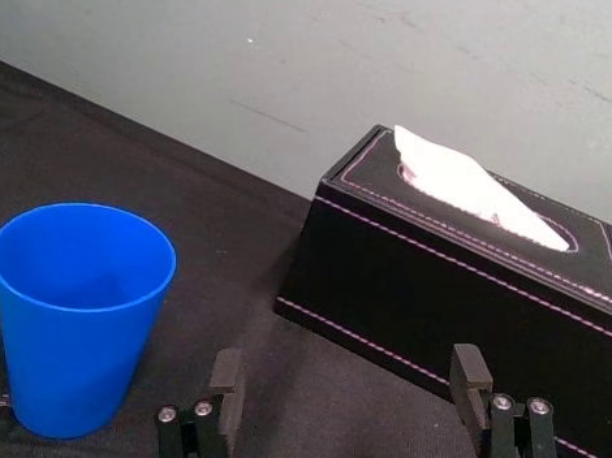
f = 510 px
[request] Is the blue cup at column 81, row 315's width under 27 mm? (yes/no)
[reply] no
[request] I need the length of the blue cup at column 81, row 315. (in mm) Answer in a sentence.
[reply] The object referred to as the blue cup at column 81, row 315 is roughly 95 mm long.
[request] I'd like the distance from the camera to the blue cup at column 81, row 315. (in mm) Answer in a sentence.
[reply] The range from the camera to the blue cup at column 81, row 315 is 166 mm.
